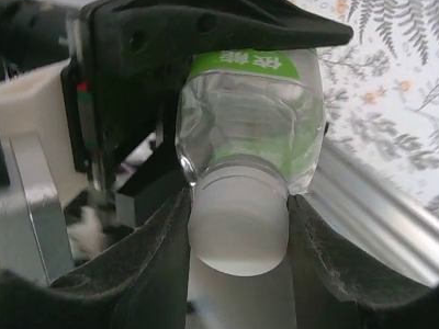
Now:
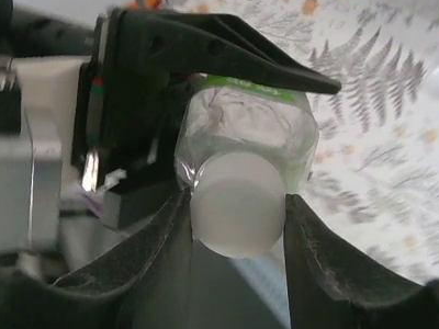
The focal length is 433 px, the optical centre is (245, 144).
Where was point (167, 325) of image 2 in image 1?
on the gripper
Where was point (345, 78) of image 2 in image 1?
[394, 1]
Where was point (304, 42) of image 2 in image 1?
out of view
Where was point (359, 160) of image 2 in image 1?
[418, 97]
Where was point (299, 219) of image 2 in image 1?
on the gripper
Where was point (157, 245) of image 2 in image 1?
on the gripper
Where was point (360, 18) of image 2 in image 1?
out of view
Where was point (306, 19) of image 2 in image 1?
out of view
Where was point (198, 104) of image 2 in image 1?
moved
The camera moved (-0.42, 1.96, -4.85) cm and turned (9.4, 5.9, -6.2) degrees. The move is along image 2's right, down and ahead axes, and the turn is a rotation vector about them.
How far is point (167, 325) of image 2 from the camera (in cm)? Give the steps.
In image 1: it moves with the camera, so can't triangulate
Depth: about 9.4 cm
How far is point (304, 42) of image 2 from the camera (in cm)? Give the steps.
In image 1: out of view, so can't triangulate
Depth: about 49.3 cm
